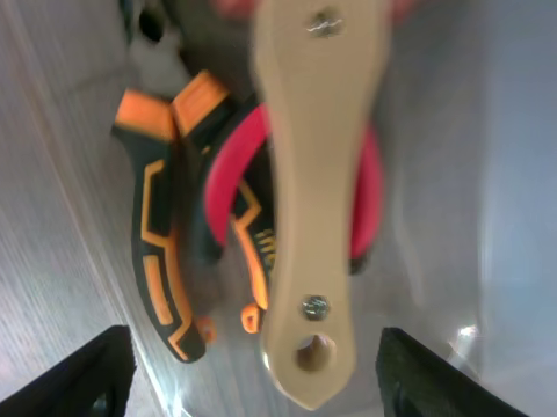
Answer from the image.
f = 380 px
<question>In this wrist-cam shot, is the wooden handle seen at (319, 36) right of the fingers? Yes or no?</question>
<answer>yes</answer>
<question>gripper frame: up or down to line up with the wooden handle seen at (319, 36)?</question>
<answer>up</answer>
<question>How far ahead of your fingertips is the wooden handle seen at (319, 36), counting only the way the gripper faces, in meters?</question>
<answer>0.036</answer>
